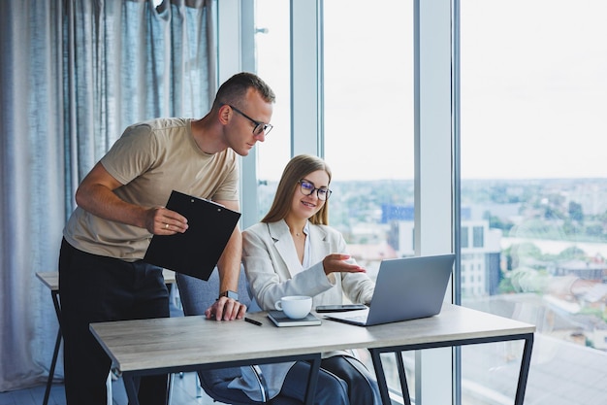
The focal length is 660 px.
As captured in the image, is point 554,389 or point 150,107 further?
point 150,107

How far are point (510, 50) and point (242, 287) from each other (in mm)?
1356

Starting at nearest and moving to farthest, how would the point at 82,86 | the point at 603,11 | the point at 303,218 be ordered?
1. the point at 603,11
2. the point at 303,218
3. the point at 82,86

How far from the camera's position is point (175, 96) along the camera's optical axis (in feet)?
14.2

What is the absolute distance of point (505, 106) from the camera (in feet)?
8.06

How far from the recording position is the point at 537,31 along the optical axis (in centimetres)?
233

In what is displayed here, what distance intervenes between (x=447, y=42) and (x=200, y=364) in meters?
1.71

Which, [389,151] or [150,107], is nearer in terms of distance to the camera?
[389,151]

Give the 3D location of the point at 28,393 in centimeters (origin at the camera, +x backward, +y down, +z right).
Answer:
(-381, 110, -159)

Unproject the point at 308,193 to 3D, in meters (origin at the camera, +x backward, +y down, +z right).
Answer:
(-2.53, -0.03, 0.02)

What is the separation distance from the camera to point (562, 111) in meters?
2.22

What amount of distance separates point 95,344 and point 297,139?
188 centimetres

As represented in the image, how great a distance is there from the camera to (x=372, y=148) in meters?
3.21

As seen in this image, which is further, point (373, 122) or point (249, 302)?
point (373, 122)

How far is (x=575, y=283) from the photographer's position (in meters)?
2.16

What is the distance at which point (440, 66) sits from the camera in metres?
2.65

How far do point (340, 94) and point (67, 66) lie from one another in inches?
68.0

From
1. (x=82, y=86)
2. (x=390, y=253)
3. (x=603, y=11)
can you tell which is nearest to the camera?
(x=603, y=11)

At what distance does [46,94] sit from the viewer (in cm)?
395

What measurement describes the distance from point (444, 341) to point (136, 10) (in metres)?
3.29

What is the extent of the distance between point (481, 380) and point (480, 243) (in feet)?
1.78

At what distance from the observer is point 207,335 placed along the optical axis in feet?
5.82

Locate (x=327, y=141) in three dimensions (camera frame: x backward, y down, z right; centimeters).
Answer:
(-365, -34, 13)
